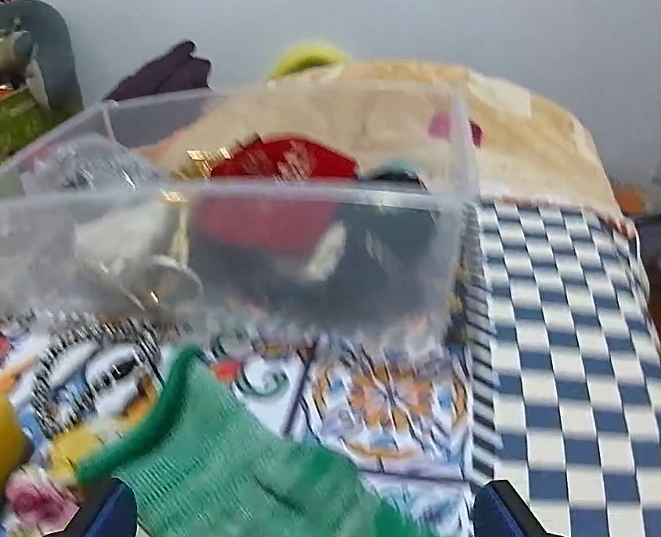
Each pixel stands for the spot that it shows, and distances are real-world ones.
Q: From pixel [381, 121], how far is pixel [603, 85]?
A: About 149.5cm
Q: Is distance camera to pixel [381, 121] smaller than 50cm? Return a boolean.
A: True
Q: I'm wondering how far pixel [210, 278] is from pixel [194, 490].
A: About 9.8cm
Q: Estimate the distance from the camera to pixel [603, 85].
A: About 136.6cm
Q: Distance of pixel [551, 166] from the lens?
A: About 67.9cm
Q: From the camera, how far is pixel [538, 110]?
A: About 76.9cm
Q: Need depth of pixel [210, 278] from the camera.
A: About 19.5cm
